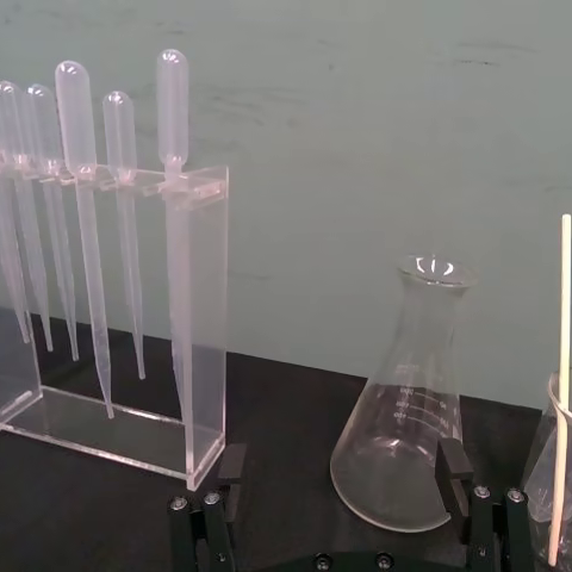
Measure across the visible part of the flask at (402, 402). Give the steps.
Physical span ≈ 15.7 cm
Endpoints: (384, 529), (425, 255)
Apparent span = √((425 − 384)² + (529 − 255)²) = 277 px
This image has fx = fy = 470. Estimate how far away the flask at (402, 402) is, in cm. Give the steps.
Distance = focal length × physical span ÷ apparent span = 470 × 15.7 ÷ 277 = 26.6 cm
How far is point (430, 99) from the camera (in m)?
0.556
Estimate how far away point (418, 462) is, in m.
0.259
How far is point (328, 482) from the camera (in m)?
0.299
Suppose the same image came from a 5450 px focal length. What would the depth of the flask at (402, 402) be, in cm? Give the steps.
Distance = focal length × physical span ÷ apparent span = 5450 × 15.7 ÷ 277 = 308.9 cm
